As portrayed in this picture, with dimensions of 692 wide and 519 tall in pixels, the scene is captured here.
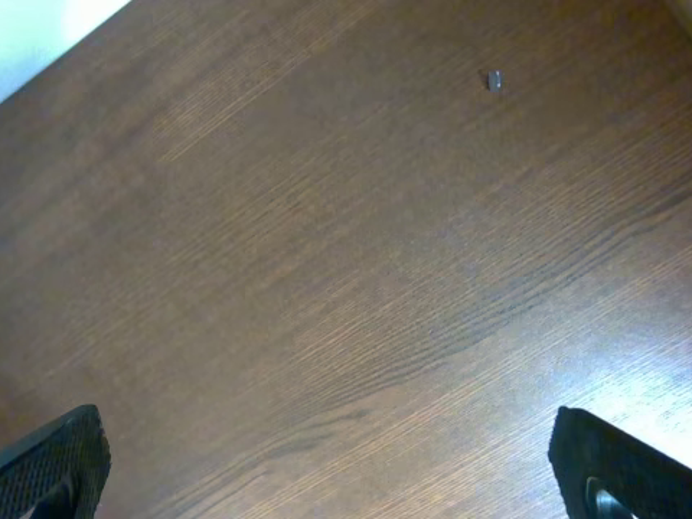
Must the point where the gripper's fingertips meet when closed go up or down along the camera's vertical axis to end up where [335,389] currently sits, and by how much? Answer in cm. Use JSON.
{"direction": "down", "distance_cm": 7.4}

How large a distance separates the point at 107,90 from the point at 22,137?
95 mm

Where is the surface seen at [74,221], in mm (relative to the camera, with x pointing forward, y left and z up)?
(418, 248, 35)

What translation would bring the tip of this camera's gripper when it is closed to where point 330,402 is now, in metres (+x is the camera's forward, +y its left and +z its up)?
(0.293, 0.010, -0.084)

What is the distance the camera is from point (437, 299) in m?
0.380

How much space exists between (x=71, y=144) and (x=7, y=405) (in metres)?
0.249

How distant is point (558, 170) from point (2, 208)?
0.494 meters

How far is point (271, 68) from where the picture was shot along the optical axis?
1.314 feet

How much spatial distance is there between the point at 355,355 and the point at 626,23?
34.0 cm

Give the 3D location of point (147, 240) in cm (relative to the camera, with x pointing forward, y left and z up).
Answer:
(41.0, 17.6, 1.7)

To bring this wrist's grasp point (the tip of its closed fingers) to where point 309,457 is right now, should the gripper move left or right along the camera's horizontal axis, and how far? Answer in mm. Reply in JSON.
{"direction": "left", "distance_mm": 28}

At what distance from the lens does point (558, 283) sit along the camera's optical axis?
370mm

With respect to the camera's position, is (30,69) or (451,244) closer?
(451,244)

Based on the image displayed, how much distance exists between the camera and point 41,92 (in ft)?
1.393

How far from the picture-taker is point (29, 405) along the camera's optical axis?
1.375 feet

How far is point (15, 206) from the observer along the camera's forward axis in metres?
0.425

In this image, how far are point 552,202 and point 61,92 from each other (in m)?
0.444

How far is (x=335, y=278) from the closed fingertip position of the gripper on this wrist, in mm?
296

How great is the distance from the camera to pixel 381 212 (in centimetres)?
38.7

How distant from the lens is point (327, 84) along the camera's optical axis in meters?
0.395

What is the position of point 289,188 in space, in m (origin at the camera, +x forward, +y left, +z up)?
(0.396, 0.048, 0.061)

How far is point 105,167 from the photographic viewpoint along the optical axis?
1.364ft

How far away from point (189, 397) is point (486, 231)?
28.7 cm

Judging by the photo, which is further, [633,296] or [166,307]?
[166,307]

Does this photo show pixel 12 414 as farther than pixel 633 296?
Yes
